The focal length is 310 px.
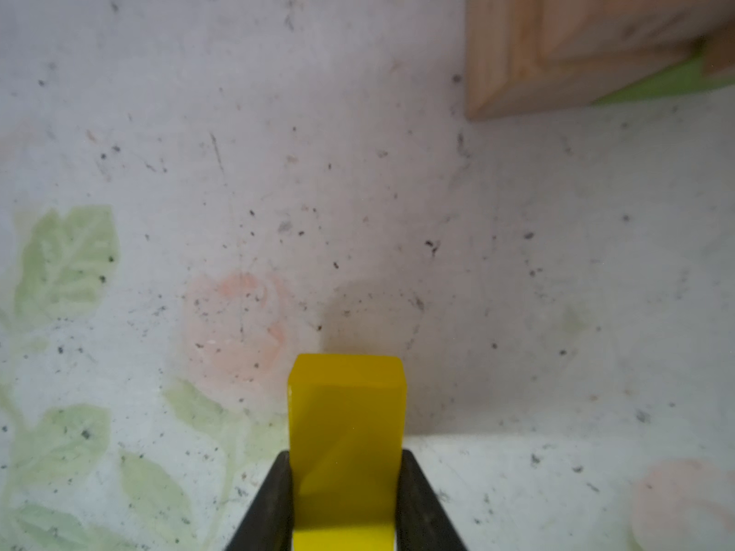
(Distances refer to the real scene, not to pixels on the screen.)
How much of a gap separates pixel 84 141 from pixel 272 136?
0.057m

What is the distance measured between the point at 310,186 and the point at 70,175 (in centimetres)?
7.5

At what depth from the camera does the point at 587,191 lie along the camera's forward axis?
0.292 ft

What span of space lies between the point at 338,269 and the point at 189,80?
0.064 meters

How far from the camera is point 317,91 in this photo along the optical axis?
0.085 m

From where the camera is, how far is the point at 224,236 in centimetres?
9.3

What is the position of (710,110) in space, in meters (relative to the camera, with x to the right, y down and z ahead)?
(0.084, -0.038, 0.085)

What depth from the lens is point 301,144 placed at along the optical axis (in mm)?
87

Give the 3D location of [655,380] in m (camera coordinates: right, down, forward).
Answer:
(0.088, 0.030, 0.100)

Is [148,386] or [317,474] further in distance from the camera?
[148,386]

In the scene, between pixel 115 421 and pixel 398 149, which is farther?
pixel 115 421

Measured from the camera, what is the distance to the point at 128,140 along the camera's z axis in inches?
3.44

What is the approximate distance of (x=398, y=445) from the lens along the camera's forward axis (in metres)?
0.078

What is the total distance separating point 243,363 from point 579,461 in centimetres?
11.7

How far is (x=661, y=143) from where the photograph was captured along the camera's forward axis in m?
0.086

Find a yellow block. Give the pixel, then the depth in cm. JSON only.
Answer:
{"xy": [347, 418], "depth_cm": 7.7}

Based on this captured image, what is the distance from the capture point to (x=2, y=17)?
0.081m
